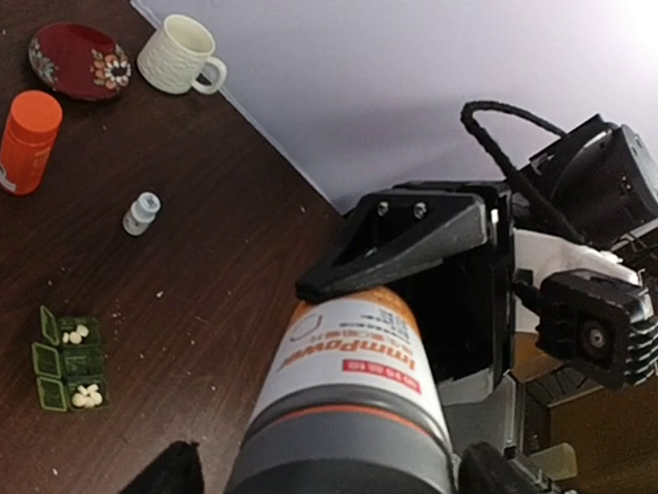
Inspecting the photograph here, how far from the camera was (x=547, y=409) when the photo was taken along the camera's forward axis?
2.81 metres

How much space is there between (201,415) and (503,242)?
36.5 centimetres

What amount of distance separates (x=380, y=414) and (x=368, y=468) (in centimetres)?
1.4

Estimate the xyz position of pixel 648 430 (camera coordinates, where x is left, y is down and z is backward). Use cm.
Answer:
(-192.0, 111.1, -203.7)

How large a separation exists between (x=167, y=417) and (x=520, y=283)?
1.181 feet

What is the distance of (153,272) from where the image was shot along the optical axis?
471 millimetres

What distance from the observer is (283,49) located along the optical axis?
0.70 meters

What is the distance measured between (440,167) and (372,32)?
256mm

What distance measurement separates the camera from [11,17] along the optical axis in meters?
0.46

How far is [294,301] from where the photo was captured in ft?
1.98

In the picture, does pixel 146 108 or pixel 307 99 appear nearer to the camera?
pixel 146 108

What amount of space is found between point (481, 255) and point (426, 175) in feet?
1.95

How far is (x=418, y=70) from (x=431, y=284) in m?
0.55

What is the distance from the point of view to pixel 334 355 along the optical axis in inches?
4.19

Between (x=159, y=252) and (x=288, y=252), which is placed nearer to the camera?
(x=159, y=252)

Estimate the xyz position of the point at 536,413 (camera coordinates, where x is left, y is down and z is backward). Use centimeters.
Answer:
(-141.8, 114.0, -266.4)

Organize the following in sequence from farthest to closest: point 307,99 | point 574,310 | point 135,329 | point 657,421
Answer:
point 657,421 > point 307,99 > point 135,329 > point 574,310

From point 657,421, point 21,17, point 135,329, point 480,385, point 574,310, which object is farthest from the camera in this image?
point 657,421

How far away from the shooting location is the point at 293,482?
0.07 metres

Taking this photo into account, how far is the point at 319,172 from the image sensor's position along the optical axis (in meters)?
0.82

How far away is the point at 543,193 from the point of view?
23.5 cm

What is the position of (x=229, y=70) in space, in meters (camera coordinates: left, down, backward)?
(0.184, -0.324, -0.756)

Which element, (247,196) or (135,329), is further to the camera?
(247,196)
